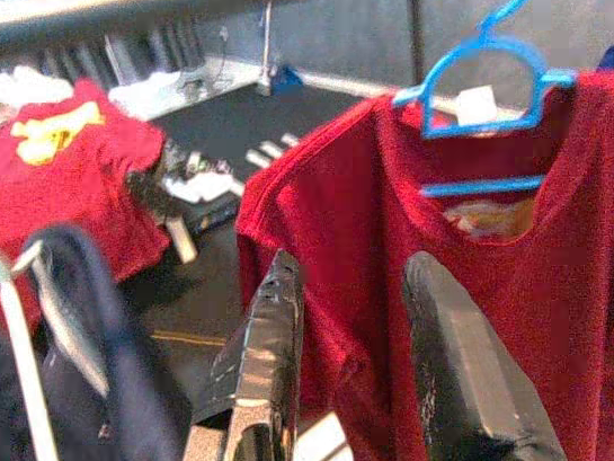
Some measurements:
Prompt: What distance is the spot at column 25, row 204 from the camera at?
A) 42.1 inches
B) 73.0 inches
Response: A) 42.1 inches

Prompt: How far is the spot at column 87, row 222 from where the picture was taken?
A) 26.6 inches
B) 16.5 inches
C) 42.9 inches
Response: C) 42.9 inches

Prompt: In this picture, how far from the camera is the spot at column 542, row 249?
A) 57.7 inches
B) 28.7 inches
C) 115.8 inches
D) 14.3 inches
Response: D) 14.3 inches

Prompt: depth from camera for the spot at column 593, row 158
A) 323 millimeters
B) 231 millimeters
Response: A) 323 millimeters

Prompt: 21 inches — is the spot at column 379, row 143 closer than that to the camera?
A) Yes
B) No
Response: A) Yes

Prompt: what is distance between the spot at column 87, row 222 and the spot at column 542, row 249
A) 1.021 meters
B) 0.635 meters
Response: A) 1.021 meters

